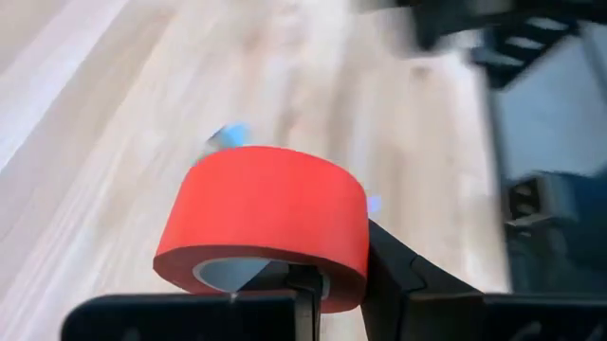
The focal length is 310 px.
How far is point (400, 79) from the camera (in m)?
0.358
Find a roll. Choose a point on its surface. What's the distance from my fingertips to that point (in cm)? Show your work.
Where the fingertips would meet: at (334, 227), depth ≈ 11.0 cm
Roll: at (270, 205), depth ≈ 6.5 cm
Forward = object depth − fingertip depth = 6.5 − 11.0 = -4.5 cm
Right of the fingertips ≈ -1.8 cm
Down from the fingertips ≈ -1.2 cm
Straight-line distance = √(forward² + right² + down²) = √((-4.5)² + (-1.8)² + (-1.2)²) = 5.0 cm
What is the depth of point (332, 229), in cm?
6.8
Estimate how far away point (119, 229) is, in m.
0.221
